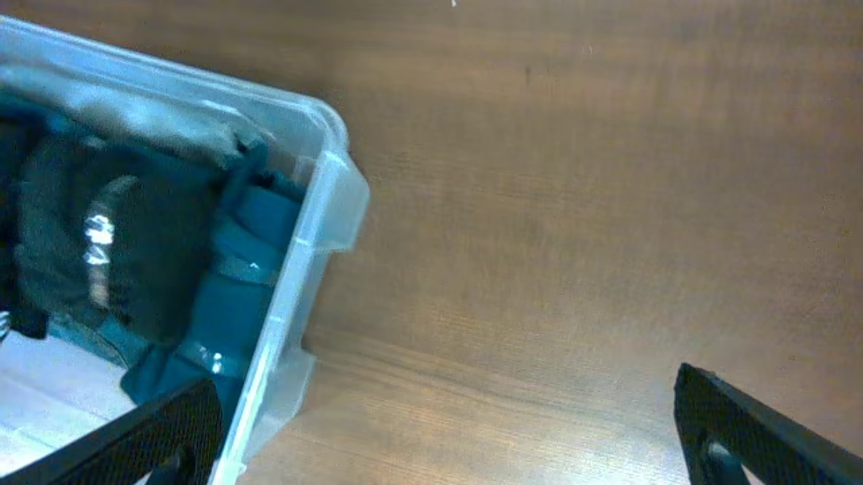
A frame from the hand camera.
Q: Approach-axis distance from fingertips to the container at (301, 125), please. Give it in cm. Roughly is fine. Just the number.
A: 25
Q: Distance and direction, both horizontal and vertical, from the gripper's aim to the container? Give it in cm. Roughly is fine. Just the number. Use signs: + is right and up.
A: (-9, 2)
